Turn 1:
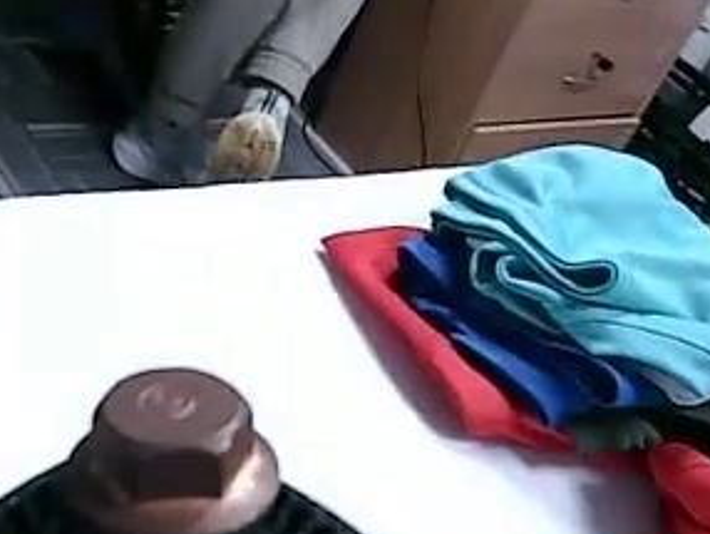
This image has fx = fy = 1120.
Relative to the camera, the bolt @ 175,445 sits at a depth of 11.6 centimeters.
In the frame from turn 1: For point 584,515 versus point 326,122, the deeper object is point 326,122.
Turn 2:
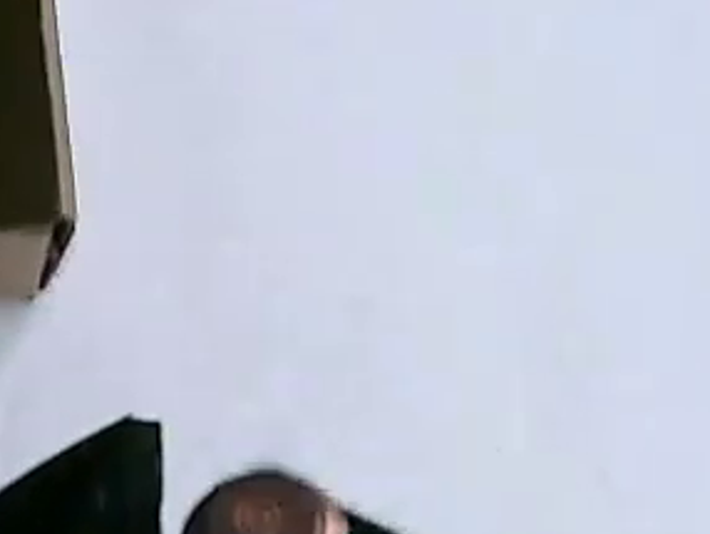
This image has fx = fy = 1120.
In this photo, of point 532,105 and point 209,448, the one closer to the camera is point 209,448.
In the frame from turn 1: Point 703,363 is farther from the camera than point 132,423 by 37.4 centimeters.
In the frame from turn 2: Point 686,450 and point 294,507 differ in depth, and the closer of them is point 294,507.
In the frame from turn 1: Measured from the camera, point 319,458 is 45.9 centimeters away.
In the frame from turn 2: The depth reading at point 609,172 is 39.1 centimeters.
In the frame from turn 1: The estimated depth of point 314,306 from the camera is 54.0 centimeters.
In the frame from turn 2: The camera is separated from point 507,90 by 38.7 centimeters.
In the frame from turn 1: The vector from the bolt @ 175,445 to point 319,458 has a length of 34.9 centimeters.
